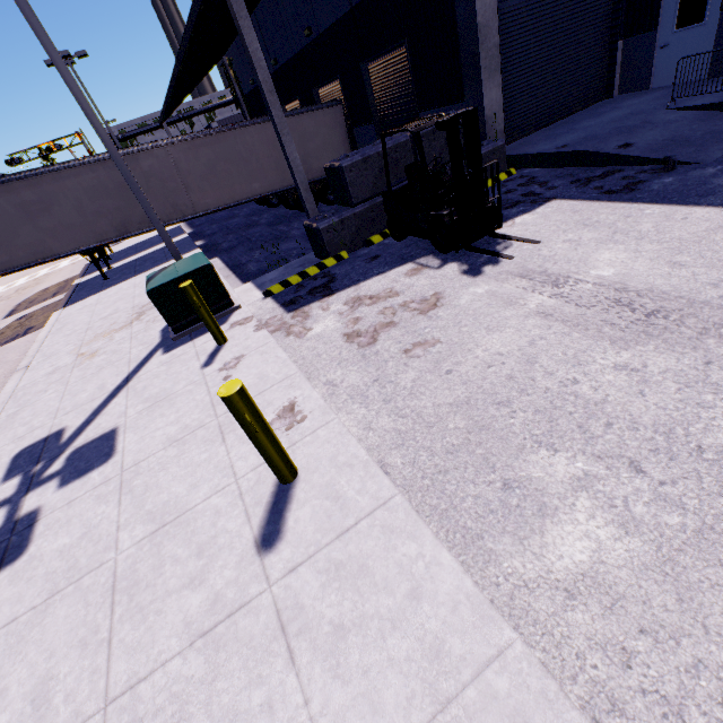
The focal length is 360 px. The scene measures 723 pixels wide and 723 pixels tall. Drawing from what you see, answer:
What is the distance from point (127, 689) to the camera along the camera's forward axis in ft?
8.24

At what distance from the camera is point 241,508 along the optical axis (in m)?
3.46

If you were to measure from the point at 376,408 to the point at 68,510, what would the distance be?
3751 millimetres

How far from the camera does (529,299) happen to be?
5.05 metres

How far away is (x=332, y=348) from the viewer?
5.56m

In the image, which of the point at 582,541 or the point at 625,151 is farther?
the point at 625,151

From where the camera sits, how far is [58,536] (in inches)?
153

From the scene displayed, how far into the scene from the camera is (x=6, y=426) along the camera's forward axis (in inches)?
253

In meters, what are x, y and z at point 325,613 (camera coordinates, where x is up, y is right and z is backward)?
(-1.76, -0.25, -2.52)

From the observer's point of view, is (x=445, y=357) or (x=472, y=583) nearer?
(x=472, y=583)

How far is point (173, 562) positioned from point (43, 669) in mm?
1072

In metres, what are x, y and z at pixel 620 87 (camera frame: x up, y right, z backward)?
(9.31, 8.81, -12.29)

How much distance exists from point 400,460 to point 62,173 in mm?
15924

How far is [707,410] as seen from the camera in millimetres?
3025

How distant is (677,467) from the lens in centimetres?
274

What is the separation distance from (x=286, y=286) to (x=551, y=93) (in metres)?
10.7

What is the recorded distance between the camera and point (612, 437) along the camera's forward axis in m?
3.08

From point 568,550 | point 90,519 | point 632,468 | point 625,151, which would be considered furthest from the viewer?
point 625,151

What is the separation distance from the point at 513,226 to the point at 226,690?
310 inches

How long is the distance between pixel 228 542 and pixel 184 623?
616 millimetres

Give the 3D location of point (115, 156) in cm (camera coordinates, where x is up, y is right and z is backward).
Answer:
(398, -477, -702)

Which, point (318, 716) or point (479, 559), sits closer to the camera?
point (318, 716)

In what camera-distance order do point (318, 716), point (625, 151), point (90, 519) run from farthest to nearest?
point (625, 151), point (90, 519), point (318, 716)
